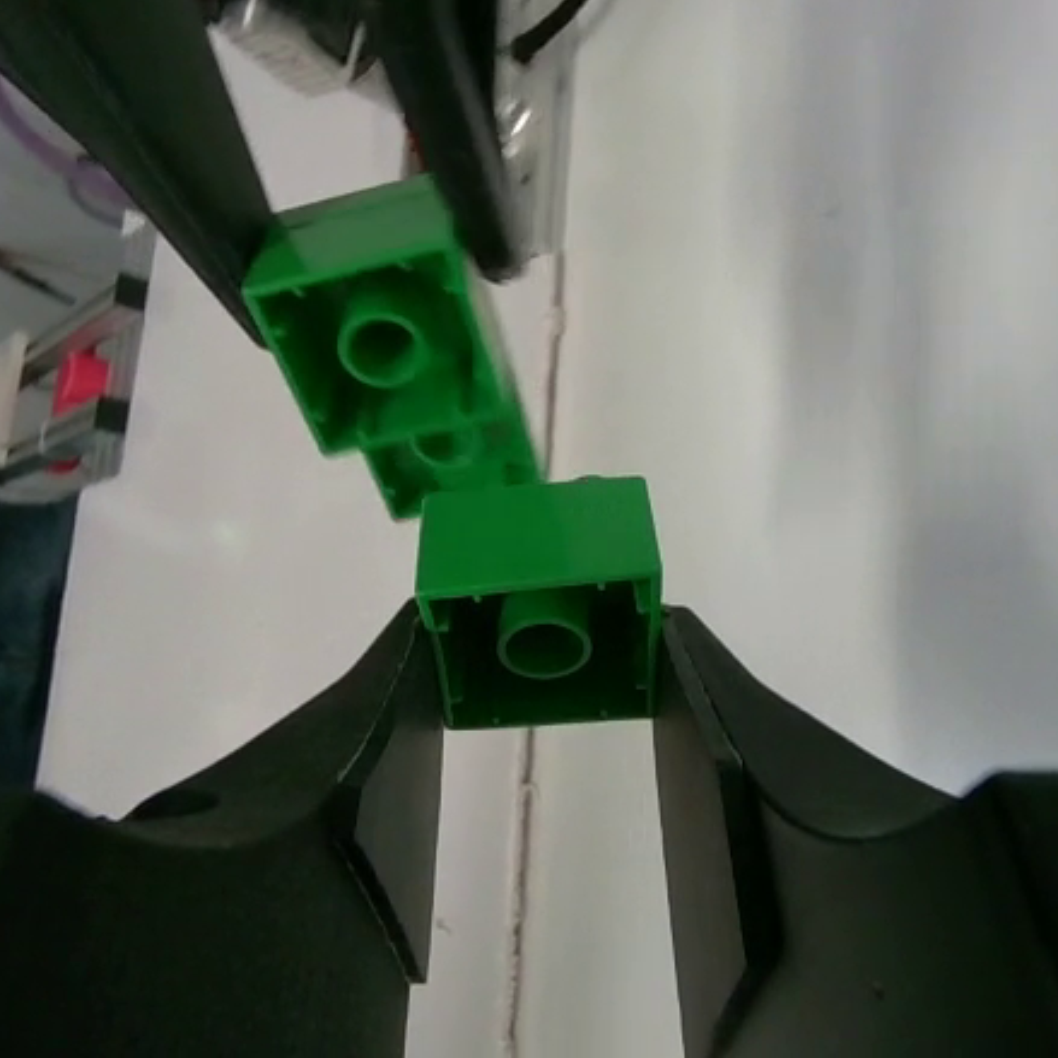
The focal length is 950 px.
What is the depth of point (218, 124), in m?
0.151
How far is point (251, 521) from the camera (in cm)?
57.8
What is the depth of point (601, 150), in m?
0.413
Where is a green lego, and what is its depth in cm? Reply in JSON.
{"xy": [536, 574], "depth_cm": 11.9}
